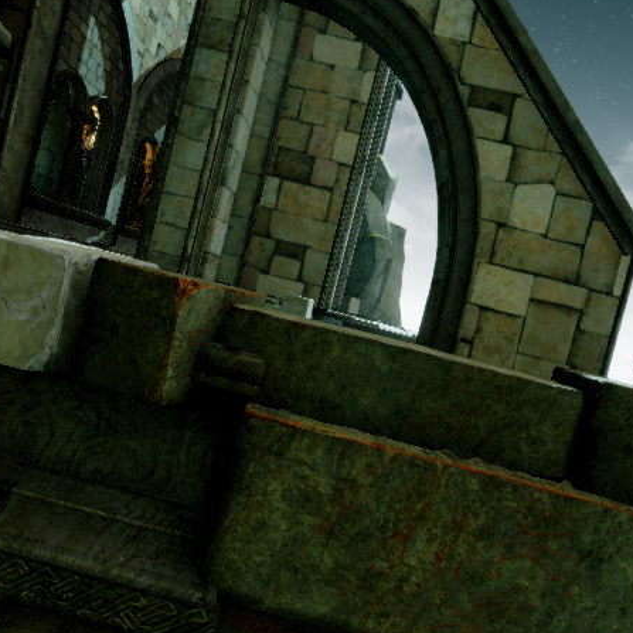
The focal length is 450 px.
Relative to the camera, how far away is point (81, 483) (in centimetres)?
199

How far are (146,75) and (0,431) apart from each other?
11.2 m

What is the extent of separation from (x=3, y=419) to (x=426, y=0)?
6.34m

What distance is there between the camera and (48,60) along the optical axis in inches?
271

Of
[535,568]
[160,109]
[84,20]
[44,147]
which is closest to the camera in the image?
[535,568]

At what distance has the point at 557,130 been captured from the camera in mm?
5499

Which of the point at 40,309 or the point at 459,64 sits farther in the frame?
the point at 459,64

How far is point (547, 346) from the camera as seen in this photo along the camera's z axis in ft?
18.3

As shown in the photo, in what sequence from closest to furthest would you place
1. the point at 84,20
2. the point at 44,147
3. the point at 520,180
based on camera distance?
the point at 520,180 → the point at 84,20 → the point at 44,147

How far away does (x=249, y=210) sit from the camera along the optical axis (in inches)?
400

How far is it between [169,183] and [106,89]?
18.4 ft

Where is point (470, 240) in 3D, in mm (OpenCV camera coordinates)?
(1998, -978, 5698)

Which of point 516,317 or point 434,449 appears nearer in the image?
point 434,449

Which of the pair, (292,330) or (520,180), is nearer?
(292,330)

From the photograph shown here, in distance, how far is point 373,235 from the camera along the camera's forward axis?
16.4m

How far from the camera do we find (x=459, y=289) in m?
5.72

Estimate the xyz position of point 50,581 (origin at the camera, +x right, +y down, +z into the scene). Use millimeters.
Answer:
(-1012, 1017, 1805)

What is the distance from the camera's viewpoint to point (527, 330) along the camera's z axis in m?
5.60

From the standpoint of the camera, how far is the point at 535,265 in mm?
5575

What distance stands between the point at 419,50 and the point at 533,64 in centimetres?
141

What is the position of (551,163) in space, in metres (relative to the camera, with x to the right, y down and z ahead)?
(2.98, -1.93, 5.53)

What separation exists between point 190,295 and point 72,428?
0.88 m

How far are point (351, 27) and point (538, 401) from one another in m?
6.28
